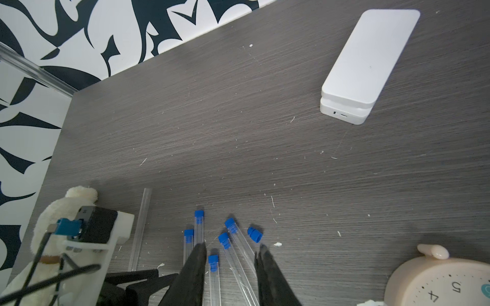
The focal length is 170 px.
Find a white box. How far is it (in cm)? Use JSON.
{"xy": [353, 86], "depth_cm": 22.5}
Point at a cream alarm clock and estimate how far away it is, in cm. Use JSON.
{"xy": [436, 279], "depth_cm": 15.9}
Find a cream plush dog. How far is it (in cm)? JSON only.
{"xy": [50, 259], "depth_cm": 29.6}
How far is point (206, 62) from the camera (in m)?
0.444
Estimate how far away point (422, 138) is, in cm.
22.5
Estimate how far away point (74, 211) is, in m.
0.316
